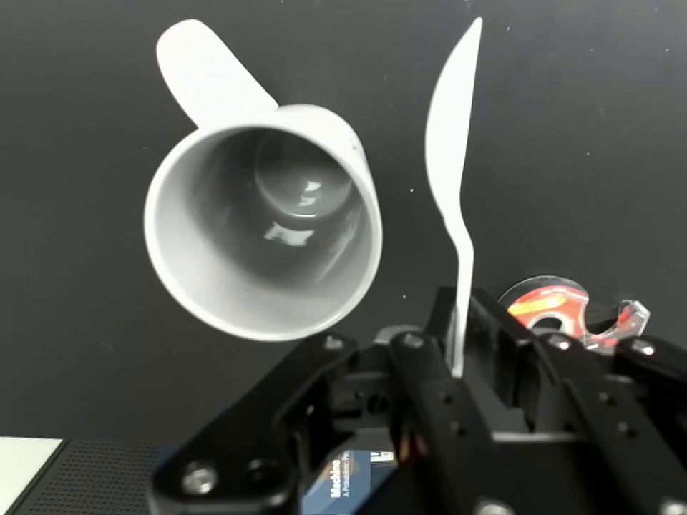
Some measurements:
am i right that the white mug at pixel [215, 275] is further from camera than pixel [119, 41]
nope
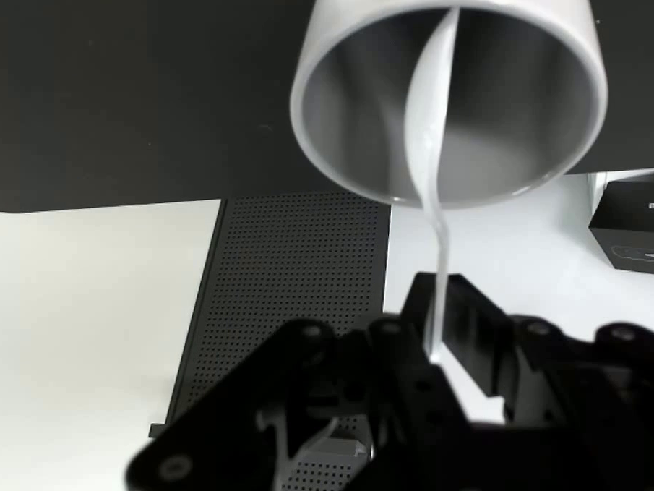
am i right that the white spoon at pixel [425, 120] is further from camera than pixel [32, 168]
nope
